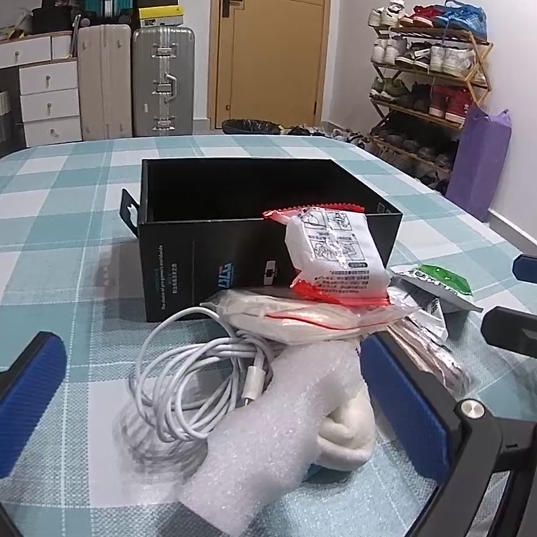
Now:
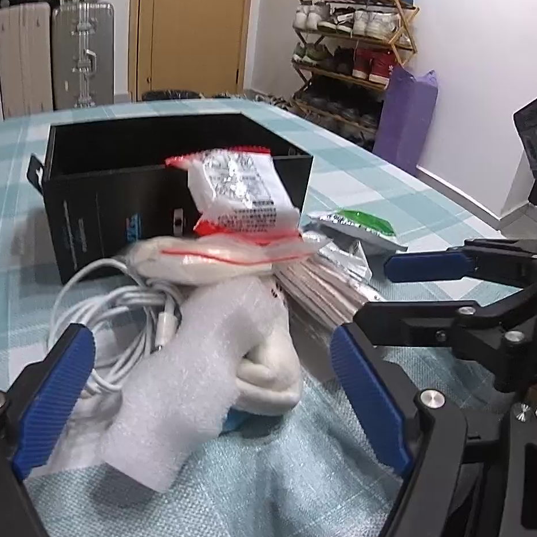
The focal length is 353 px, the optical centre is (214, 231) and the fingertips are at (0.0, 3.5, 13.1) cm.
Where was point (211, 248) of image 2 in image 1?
[310, 312]
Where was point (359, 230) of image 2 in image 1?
[438, 288]
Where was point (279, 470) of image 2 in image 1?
[341, 520]
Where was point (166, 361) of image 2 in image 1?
[257, 416]
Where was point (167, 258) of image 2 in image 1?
[268, 320]
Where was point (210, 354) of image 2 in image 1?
[301, 415]
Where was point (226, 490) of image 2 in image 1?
[290, 536]
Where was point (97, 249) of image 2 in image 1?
[187, 293]
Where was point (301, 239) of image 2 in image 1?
[390, 302]
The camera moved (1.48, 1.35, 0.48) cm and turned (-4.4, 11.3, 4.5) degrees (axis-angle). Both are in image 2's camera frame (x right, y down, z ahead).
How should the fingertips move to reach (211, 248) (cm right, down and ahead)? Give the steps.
Same point in image 1: (310, 312)
Lens distortion: too large to triangulate
Depth by eye ≈ 16.1 cm
Right of the camera = (x − centre x) × depth ÷ focal length = (211 − 214) × 16.1 ÷ 353 = -0.1 cm
Down from the camera = (y − centre y) × depth ÷ focal length = (248 − 231) × 16.1 ÷ 353 = 0.8 cm
Offset = (right, down, depth) − fingertips = (-0.1, 0.8, 16.1) − (0.0, 3.5, 13.1) = (-0.1, -2.7, 3.0) cm
Between the fingers? no
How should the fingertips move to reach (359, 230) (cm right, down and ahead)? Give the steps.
Same point in image 1: (438, 288)
Lens distortion: too large to triangulate
Depth by eye ≈ 25.2 cm
Right of the camera ≈ 11.0 cm
Down from the camera ≈ -0.1 cm
Offset = (right, down, depth) − fingertips = (11.0, -0.1, 25.2) − (0.0, 3.5, 13.1) = (11.0, -3.6, 12.1) cm
Between the fingers? no
